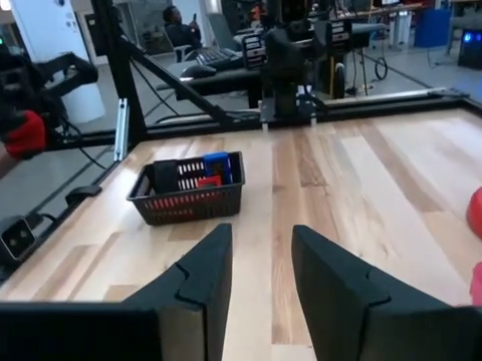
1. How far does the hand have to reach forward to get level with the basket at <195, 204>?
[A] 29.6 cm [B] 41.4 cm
[A] 29.6 cm
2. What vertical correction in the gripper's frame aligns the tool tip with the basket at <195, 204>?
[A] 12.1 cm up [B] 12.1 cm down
[B] 12.1 cm down
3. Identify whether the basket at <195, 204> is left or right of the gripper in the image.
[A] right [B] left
[B] left
